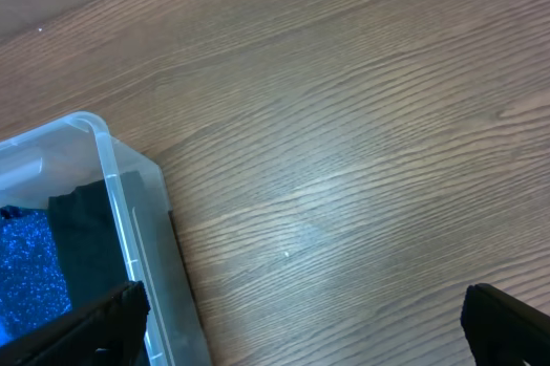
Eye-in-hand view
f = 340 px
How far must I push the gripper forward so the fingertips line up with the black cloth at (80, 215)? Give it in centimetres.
Roughly 23.0 centimetres

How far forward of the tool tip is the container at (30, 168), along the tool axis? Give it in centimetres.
Roughly 26.1 centimetres

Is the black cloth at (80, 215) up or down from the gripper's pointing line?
Down

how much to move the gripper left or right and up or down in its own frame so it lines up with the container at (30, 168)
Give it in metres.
0.298 metres left and 0.073 metres down

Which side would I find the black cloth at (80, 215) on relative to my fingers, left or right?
Left

